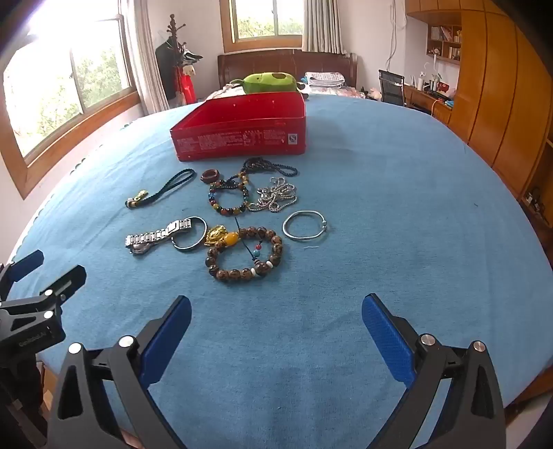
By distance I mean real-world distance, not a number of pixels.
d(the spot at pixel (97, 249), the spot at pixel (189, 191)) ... 17.2 cm
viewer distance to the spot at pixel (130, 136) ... 55.8 cm
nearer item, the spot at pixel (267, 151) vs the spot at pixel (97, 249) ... the spot at pixel (97, 249)
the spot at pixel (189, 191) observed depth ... 29.5 cm
